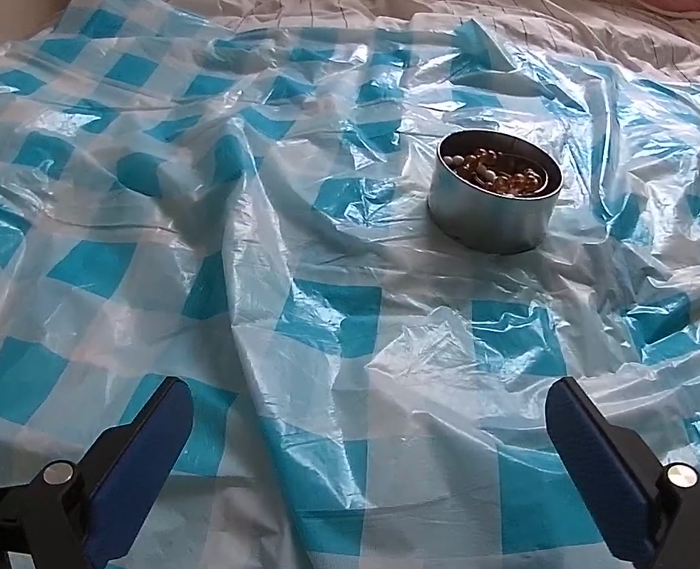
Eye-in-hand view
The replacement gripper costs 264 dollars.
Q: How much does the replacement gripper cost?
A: The replacement gripper costs 264 dollars.
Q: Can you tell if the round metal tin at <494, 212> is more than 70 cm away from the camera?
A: Nope
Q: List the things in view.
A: Metal tin, brown beads, checked plastic sheet, striped fabric, gripper fingers
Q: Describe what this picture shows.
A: A round metal tin holding shiny brown beads sits on a wrinkled blue-and-white checked plastic sheet, with two dark gripper fingers in the foreground.
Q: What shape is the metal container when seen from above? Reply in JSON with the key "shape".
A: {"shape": "round"}
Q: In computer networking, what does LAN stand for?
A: Local area network
